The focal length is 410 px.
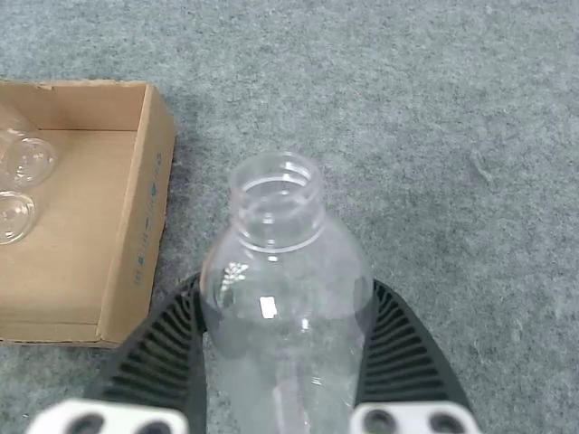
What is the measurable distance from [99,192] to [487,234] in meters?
0.27

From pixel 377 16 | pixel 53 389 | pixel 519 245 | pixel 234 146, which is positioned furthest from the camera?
pixel 377 16

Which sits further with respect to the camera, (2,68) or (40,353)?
(2,68)

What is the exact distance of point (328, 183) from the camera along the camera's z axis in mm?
292

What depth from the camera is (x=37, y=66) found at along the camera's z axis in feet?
1.12

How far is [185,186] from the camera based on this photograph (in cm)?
29.2

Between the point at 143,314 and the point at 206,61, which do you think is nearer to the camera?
the point at 143,314

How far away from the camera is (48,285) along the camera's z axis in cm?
26.4

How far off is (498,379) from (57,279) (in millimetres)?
279

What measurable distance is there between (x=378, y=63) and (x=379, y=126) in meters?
0.06

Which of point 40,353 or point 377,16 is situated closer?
point 40,353

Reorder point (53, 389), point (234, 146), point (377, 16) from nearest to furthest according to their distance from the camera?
point (53, 389)
point (234, 146)
point (377, 16)

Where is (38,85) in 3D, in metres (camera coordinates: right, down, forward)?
(-0.165, -0.084, 0.259)

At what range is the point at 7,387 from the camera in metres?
0.24

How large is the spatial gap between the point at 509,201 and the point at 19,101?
0.34 metres

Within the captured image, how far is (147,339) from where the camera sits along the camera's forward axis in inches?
3.91

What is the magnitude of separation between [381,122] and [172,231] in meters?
0.17

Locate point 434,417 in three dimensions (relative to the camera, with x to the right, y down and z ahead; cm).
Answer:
(2.5, 3.7, 7.7)

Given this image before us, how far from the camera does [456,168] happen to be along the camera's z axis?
0.967ft

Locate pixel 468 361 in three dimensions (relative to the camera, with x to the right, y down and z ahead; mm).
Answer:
(101, 85, 243)

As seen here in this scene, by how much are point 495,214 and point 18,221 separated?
32.8 cm

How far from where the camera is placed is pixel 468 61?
336mm

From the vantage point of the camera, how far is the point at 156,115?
0.26 metres
